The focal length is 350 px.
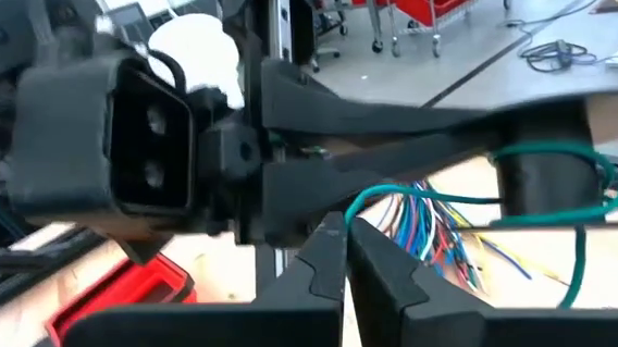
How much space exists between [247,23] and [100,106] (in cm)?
7.3

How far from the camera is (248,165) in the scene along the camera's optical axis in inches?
5.19

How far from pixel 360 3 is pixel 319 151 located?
3.55m

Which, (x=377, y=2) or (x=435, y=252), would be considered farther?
(x=377, y=2)

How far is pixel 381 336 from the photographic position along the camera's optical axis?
2.78 inches

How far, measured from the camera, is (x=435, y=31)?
2.84 metres

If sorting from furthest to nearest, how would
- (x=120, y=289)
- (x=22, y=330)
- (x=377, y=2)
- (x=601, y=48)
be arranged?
1. (x=377, y=2)
2. (x=601, y=48)
3. (x=22, y=330)
4. (x=120, y=289)

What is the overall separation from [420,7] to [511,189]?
307.9 cm

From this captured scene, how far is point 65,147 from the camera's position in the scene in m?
0.10

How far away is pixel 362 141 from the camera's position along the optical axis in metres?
0.13

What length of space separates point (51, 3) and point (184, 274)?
0.25 m

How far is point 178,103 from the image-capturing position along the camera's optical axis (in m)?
0.13

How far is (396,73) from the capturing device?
2.79m

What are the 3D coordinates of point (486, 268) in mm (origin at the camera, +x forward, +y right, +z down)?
(297, 151, 80)

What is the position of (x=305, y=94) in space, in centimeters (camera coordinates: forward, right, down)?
(12.8, -0.1, -2.9)

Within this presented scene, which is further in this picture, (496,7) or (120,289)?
(496,7)

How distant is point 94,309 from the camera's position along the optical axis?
0.36 m
